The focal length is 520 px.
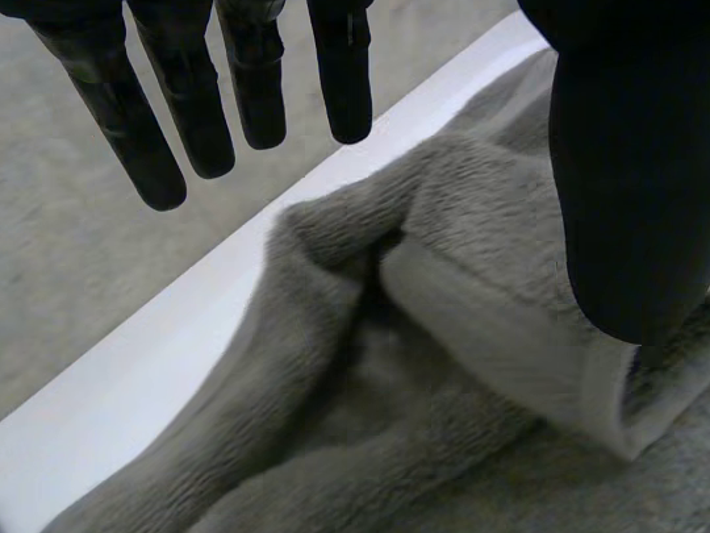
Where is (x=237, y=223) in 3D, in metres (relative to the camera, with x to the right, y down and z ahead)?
(-0.146, -0.054, 0.642)

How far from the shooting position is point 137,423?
1.062ft

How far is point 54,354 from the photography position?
529 mm

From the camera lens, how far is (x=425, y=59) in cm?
81.4

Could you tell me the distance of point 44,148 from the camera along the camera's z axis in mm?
519

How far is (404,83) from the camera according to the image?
791mm

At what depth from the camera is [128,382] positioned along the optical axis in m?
0.396

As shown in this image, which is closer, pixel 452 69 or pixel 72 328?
pixel 72 328

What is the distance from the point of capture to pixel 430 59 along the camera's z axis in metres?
0.821

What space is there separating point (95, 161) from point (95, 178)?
0.018m

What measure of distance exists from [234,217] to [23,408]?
1.002 ft

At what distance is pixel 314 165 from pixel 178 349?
37.5cm

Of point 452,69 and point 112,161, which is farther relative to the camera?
point 452,69

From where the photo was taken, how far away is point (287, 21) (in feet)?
2.207

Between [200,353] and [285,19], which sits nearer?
[200,353]

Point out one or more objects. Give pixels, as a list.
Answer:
- cloth (360, 467)

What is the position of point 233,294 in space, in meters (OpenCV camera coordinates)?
(-0.103, 0.024, 0.437)

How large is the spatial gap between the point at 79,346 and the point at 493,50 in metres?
0.629
